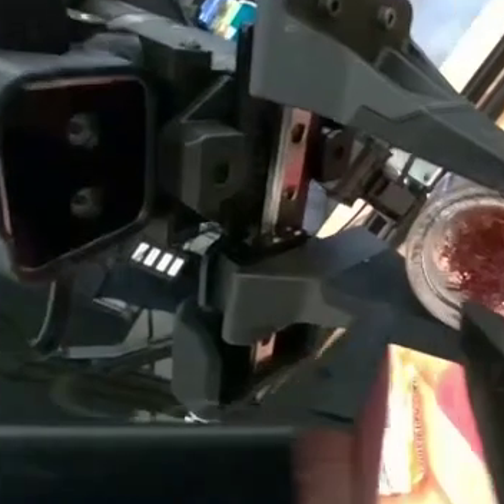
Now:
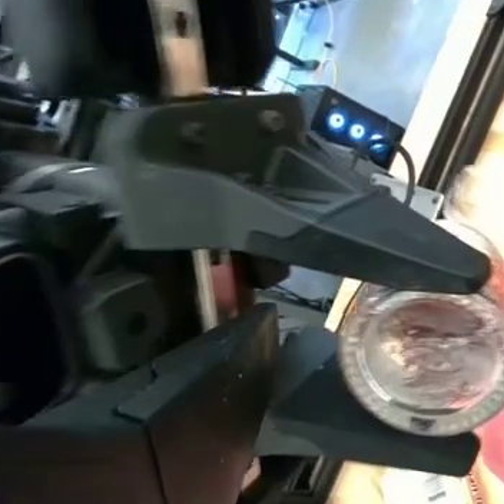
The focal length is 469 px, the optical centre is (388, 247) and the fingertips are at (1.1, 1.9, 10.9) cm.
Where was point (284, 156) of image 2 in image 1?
[387, 56]
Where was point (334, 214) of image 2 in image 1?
[438, 111]
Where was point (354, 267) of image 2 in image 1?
[451, 159]
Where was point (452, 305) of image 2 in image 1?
out of view
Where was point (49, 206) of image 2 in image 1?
[169, 42]
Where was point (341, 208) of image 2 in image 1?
[442, 108]
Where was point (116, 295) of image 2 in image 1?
[217, 139]
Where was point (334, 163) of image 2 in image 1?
[431, 72]
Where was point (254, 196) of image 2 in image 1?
[376, 76]
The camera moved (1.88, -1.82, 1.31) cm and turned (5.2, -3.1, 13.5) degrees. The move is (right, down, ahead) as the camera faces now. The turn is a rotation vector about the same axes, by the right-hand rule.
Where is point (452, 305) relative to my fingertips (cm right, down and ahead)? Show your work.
Match in image 1: out of view, so can't triangulate
Depth by eye: about 9.8 cm
Right of the camera = (x - centre x) * depth / focal length = (452 - 388) * 9.8 / 469 = 1.3 cm
Down from the camera = (y - centre y) * depth / focal length = (305 - 247) * 9.8 / 469 = 1.2 cm
Offset = (right, down, depth) - fingertips = (1.3, 1.2, 9.8) - (1.1, 1.9, 10.9) = (0.2, -0.7, -1.1) cm
Is that point where the fingertips would close? yes
